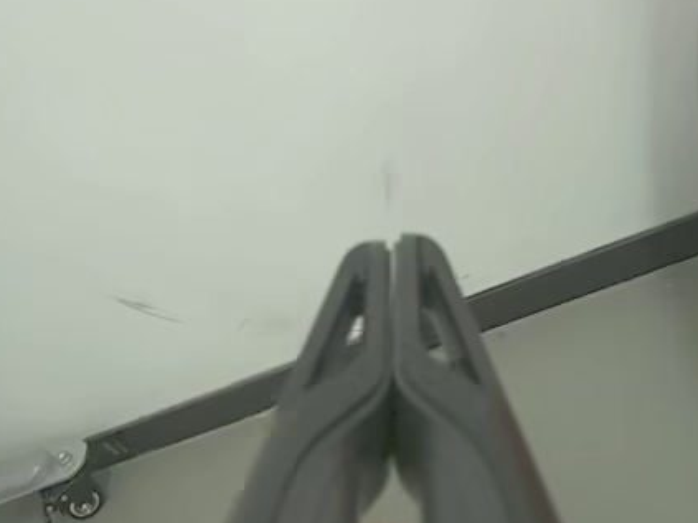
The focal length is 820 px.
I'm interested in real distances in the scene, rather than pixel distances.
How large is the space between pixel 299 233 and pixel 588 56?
0.262 metres

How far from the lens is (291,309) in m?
0.734

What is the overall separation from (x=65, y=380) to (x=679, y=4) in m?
0.630

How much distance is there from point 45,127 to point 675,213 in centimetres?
49.5

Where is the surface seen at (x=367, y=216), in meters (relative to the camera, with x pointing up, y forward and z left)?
(0.037, 0.664, -0.015)

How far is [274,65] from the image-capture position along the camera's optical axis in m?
0.571

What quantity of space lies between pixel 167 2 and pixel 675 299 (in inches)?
18.03

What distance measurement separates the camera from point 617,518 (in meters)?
0.575

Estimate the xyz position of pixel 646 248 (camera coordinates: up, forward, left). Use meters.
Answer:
(0.012, 0.682, -0.247)

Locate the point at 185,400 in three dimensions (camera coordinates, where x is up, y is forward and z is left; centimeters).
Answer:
(-13.6, 82.1, 16.1)

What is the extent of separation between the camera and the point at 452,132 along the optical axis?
60.9 cm

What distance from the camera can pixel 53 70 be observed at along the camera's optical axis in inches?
22.69

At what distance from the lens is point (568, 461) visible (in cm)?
62.1

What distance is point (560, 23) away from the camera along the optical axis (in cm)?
54.7

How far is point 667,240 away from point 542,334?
0.429 feet

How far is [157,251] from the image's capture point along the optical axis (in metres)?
0.691

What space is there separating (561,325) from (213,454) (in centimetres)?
36.0

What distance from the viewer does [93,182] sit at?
25.30 inches
